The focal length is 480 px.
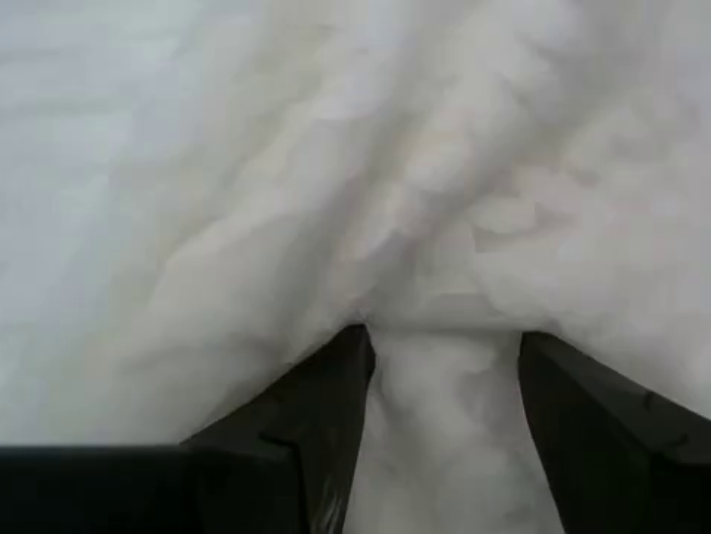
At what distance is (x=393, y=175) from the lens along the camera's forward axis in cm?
11.4

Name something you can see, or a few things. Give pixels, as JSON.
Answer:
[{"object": "limp white garment", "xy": [408, 195]}]

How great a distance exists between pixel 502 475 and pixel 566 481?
1.03 inches

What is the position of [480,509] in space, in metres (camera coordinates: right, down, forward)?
(0.028, 0.053, 0.103)

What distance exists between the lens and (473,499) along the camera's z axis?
0.10m

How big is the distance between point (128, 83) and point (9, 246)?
4.5 centimetres

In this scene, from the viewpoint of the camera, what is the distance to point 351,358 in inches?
3.49

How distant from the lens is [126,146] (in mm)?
114

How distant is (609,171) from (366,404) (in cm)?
8.5

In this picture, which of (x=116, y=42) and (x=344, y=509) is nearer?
(x=344, y=509)

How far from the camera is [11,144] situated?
0.11 m

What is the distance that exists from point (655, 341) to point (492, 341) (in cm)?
3.9

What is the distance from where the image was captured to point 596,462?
69 mm

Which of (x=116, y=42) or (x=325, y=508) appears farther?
(x=116, y=42)

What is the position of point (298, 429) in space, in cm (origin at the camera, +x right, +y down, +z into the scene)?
(-0.7, 2.1, 6.2)

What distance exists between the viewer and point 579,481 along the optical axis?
0.07 m

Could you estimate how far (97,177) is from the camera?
0.368ft
